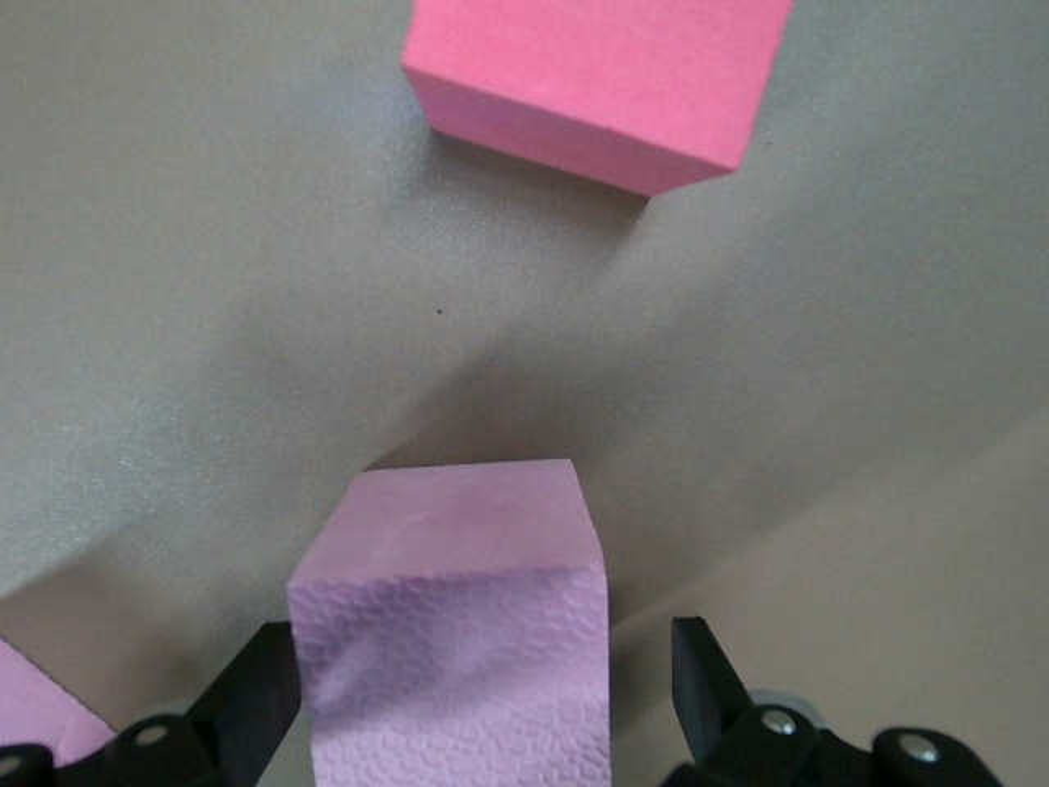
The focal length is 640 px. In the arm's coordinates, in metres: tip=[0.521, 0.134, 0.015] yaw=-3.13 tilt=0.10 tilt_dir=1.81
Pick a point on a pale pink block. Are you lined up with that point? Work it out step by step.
Pale pink block: pixel (451, 648)
Going straight down, the gripper lands at: (486, 627)
Gap right in the image ≈ -0.005 m
Gap up in the image ≈ 0.023 m (measured parallel to the ground, though from here the point appears below the landing spot)
Image right, in the arm's axes = (cos(yaw), sin(yaw)) = (cos(-3.13), sin(-3.13)) = (-1.000, -0.012)
Image up, in the arm's axes = (-sin(yaw), cos(yaw)) = (0.012, -1.000)
Move = gap right × image right + gap up × image up = -0.005 × (-1.000, -0.012) + 0.023 × (0.012, -1.000) = (0.005, -0.023) m
Goal = tip + move = (0.521, 0.134) + (0.005, -0.023) = (0.526, 0.111) m
Length of the move = √(0.005² + (-0.023)²) = 0.024 m
Lined up (within 0.02 m)? 0.024 ≥ 0.02, so no
